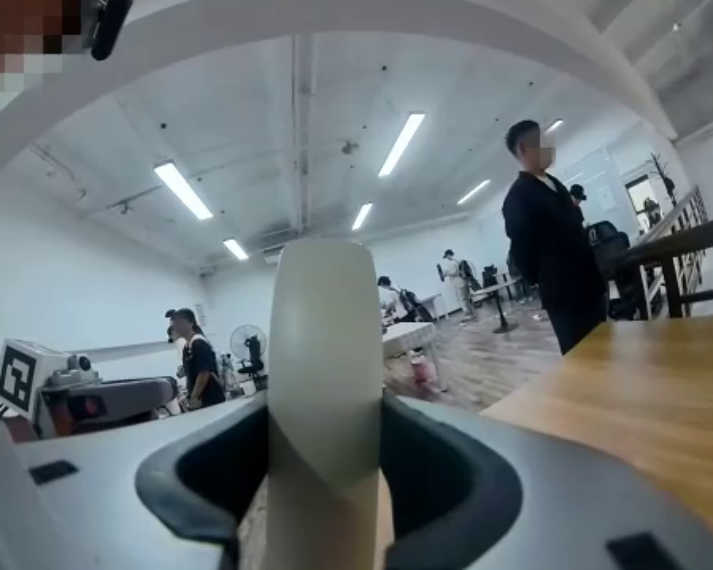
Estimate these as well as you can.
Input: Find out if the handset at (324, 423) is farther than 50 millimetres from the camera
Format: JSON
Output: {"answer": true}
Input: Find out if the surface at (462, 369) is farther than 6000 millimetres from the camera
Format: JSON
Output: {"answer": false}
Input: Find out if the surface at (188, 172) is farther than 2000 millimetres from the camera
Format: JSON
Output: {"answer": true}
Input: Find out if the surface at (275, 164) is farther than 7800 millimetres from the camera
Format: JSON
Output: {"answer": false}
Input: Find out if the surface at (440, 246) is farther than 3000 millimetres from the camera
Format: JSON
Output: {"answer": true}
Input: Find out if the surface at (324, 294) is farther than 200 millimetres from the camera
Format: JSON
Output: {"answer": false}
